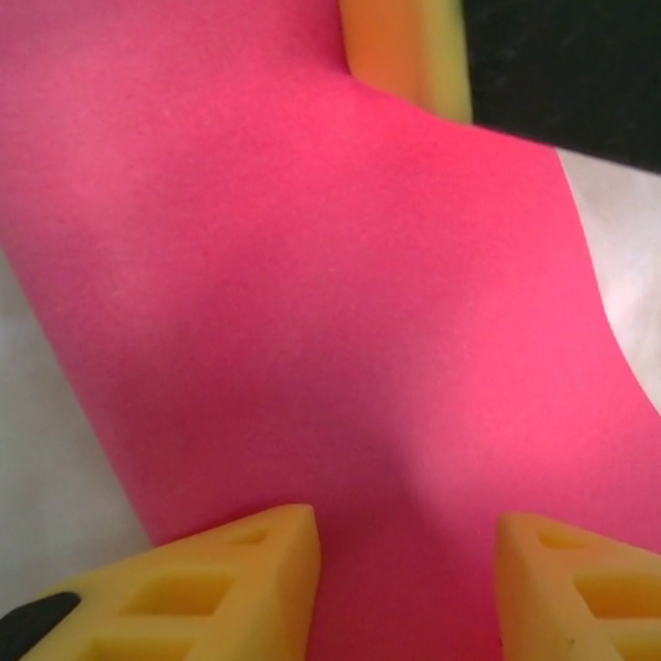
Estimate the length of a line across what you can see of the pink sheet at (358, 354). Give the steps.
Actual size ≈ 9.4 cm
Endpoints: (136, 508), (573, 207)
Size in the image = √((573 - 136)² + (508 - 207)²) = 531 px
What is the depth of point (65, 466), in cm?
7.9
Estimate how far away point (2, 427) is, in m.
0.07
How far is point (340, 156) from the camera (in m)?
0.10
